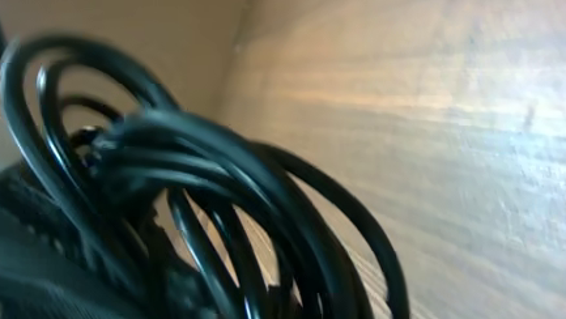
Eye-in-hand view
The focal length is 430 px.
point [335, 8] distance from lens (centimetres): 51.8
point [18, 307] depth estimate (centimetres): 10.1
camera-to-point [22, 211] distance (centimetres): 11.4
point [124, 161] camera range (centimetres): 9.5
d(point [86, 212], point [539, 59]) (centimetres): 26.3
